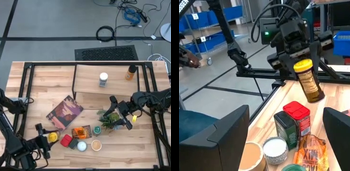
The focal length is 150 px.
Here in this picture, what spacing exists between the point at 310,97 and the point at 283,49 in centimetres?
15.5

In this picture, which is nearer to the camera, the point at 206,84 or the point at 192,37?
the point at 206,84

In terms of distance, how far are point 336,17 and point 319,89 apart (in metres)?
2.73

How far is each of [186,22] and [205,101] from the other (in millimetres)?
2074

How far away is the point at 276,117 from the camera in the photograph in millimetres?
376

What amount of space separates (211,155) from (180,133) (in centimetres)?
80.5

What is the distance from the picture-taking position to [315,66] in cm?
37.4

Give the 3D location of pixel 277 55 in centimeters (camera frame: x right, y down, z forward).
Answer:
(3.6, -8.3, 42.8)

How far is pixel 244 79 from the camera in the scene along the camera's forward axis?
2.50 m

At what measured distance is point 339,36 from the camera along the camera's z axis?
1.82 meters

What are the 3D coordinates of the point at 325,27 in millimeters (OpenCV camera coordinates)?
(906, -869, 2238)

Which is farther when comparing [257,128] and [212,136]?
[257,128]

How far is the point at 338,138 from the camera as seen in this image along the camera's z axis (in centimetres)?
8.3

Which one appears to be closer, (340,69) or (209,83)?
(340,69)

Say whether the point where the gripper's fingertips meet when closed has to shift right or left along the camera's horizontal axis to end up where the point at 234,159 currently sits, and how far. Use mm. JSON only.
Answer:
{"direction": "left", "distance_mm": 32}

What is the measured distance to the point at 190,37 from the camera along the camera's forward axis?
344.9 cm

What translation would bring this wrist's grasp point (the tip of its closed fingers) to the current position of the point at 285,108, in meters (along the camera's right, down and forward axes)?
(0.039, 0.040, 0.289)

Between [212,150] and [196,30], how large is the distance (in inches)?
149.42

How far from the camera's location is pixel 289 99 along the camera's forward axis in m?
0.56

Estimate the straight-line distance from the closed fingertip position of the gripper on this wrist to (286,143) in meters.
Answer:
0.29

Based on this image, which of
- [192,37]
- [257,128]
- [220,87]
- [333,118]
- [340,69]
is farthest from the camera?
[192,37]

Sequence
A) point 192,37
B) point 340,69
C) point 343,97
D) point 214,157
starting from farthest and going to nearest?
point 192,37 > point 340,69 > point 343,97 > point 214,157

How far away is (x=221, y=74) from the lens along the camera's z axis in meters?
2.87

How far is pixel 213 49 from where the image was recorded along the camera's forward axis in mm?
3696

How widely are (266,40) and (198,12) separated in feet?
11.15

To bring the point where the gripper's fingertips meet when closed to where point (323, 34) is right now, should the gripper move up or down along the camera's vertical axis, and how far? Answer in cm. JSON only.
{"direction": "up", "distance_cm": 14.4}

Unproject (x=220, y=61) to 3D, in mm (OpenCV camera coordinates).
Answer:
(-1010, -566, 3613)
